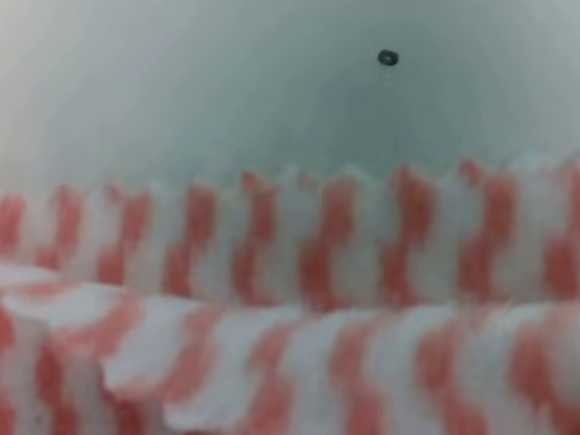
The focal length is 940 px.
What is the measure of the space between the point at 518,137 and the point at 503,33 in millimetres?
20

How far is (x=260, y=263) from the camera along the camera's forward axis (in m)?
0.18

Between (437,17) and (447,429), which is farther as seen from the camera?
(437,17)

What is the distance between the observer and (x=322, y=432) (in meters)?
0.15

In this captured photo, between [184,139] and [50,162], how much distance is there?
2.9cm

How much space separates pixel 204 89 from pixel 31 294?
0.05 m

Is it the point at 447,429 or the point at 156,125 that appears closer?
the point at 447,429

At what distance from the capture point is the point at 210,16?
0.19 meters

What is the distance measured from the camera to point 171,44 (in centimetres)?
19.2

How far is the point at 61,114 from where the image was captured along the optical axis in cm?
19.6

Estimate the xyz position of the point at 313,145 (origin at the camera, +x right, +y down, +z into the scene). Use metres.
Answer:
(0.004, -0.014, 0.181)

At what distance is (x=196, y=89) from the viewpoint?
0.622 feet

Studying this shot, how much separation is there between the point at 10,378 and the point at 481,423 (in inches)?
3.59

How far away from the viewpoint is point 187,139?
0.19 m

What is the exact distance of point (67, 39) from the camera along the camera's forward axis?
0.653 ft

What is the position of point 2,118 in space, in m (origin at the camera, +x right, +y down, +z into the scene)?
(-0.060, -0.021, 0.200)

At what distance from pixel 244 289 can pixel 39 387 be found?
4.2 cm

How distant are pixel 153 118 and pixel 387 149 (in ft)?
0.16

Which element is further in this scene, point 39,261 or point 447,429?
point 39,261

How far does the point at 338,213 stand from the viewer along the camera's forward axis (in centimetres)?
17.3

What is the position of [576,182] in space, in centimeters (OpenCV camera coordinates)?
(4.9, -0.6, 16.1)
